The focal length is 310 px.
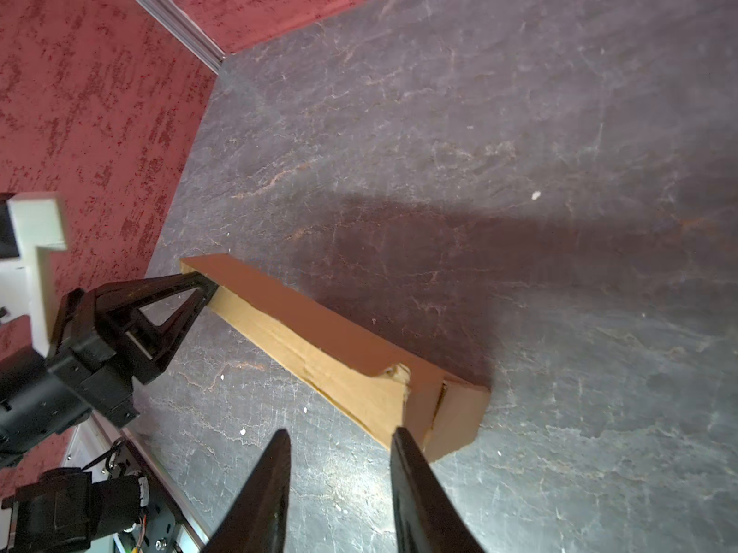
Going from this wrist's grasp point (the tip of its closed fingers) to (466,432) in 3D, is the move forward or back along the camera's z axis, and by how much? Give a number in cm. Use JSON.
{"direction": "forward", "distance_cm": 13.2}

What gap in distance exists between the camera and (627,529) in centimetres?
21.6

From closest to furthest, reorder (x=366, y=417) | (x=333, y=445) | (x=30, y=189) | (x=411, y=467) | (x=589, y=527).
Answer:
(x=411, y=467)
(x=366, y=417)
(x=589, y=527)
(x=333, y=445)
(x=30, y=189)

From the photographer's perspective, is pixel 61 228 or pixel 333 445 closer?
pixel 61 228

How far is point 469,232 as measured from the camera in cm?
30.6

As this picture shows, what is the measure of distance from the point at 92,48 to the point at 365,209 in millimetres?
613

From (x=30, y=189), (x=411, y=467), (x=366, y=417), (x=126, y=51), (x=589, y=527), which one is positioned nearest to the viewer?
(x=411, y=467)

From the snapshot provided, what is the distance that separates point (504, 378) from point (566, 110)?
8.84 inches

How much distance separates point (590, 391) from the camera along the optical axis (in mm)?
239

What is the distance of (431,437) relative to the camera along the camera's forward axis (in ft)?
0.529

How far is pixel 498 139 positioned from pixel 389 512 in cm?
33.6

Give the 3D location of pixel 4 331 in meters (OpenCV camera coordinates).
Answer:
(-0.641, 0.092, 0.481)

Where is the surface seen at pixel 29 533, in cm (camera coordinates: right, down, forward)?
(-36.2, 25.8, 29.9)

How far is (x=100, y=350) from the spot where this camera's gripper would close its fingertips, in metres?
0.169

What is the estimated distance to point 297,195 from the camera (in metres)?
0.434

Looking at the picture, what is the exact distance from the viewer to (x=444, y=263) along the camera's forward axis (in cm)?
31.0

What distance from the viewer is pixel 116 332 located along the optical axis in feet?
0.634

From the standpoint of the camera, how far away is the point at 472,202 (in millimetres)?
311

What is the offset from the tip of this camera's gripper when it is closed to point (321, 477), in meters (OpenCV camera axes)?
(-0.038, 0.142, 0.222)

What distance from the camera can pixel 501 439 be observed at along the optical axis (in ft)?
0.841

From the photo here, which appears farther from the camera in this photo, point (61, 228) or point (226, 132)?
point (226, 132)

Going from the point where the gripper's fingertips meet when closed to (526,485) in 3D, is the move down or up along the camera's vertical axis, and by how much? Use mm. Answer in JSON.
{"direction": "down", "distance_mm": 93}

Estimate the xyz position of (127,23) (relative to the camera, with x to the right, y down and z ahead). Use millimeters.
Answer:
(-473, -464, 547)

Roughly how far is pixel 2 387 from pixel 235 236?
0.336 metres

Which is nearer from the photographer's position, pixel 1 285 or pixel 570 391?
pixel 1 285

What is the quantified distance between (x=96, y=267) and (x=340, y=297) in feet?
1.852

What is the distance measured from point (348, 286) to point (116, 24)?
67.4 cm
